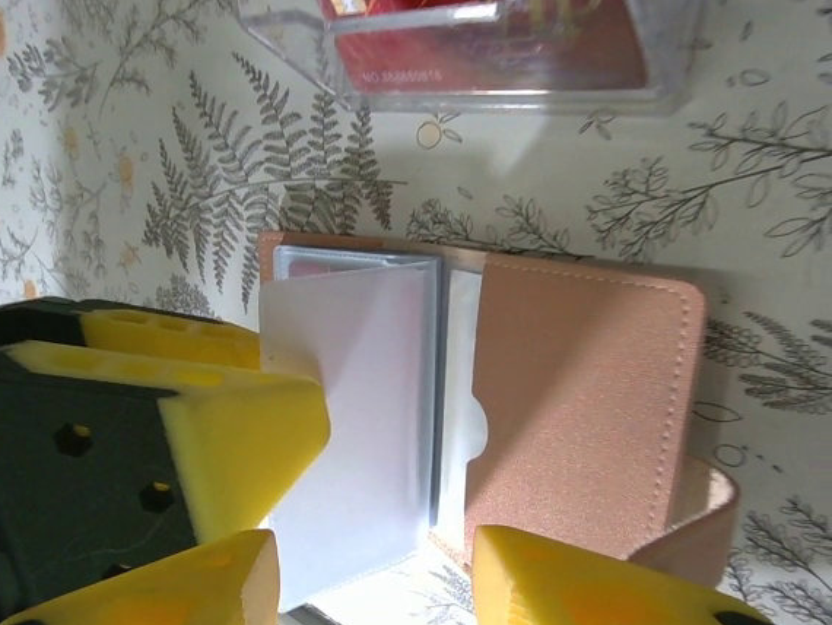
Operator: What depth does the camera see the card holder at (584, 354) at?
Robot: Roughly 138 mm.
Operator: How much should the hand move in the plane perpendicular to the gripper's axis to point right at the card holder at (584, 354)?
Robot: 52 mm to the right; 10 mm up.
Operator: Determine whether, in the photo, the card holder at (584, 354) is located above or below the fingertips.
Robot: Above.
